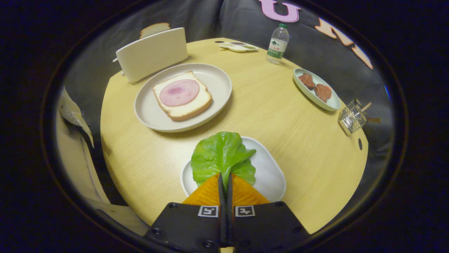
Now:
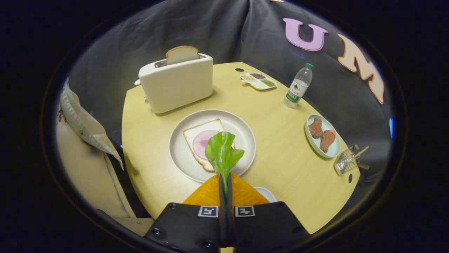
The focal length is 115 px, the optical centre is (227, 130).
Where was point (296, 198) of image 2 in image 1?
[304, 157]
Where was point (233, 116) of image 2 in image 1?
[205, 66]
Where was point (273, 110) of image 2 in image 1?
[254, 65]
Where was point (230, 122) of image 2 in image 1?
[204, 72]
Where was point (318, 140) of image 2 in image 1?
[312, 90]
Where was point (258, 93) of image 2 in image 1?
[238, 54]
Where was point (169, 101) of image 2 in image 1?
[144, 68]
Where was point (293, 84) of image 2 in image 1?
[271, 41]
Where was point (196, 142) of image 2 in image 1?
[164, 91]
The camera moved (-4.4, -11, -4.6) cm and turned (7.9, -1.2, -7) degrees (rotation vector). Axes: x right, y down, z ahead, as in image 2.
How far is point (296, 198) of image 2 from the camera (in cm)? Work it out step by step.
In image 1: (304, 157)
Lens distortion: too large to triangulate
Depth by eye ≈ 22.1 cm
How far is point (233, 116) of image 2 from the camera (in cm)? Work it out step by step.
In image 1: (205, 66)
Lens distortion: too large to triangulate
Depth by eye ≈ 31.4 cm
